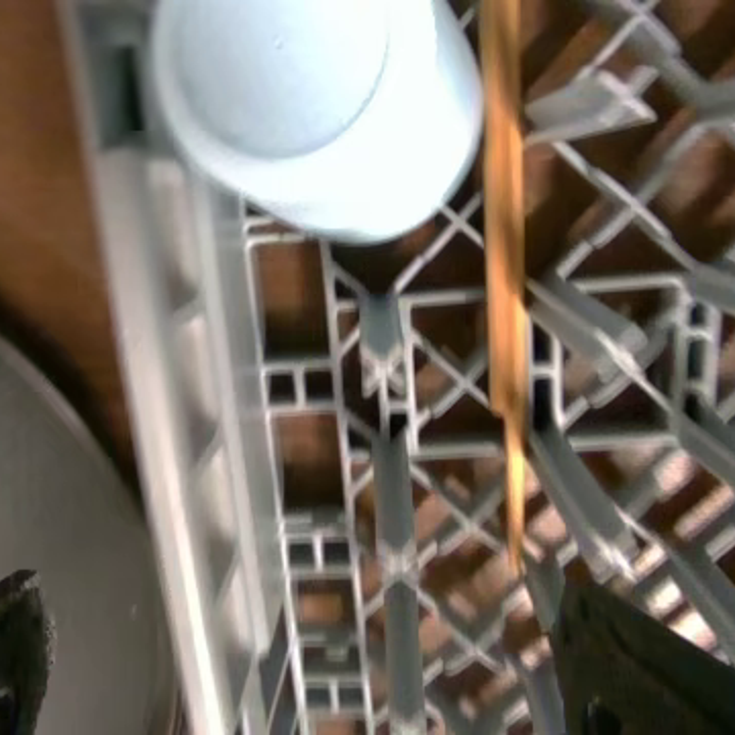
would 300 mm of forward travel leave the gripper short of the chopsticks located at 507,266
A) No
B) Yes
A)
How far away along the pointing direction is the light-blue cup located at 315,92 from the gripper fingertips?
A) 110 mm
B) 184 mm
C) 66 mm
D) 40 mm
C)
Work out how much the end effector should move sideways and vertically to point at the light-blue cup located at 315,92.
A) right 3 mm, then down 66 mm
B) right 3 mm, then up 66 mm
B)
